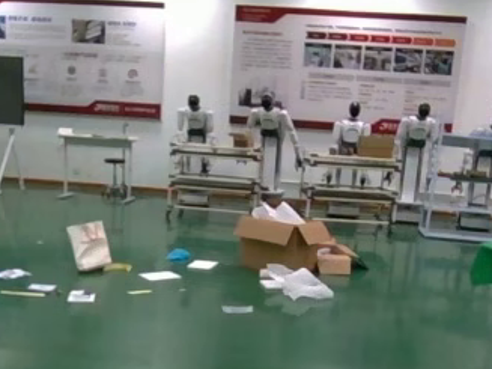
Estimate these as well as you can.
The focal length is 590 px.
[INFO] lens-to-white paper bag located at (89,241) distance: 170.3 inches
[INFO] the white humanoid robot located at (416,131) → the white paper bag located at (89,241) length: 124.3 inches
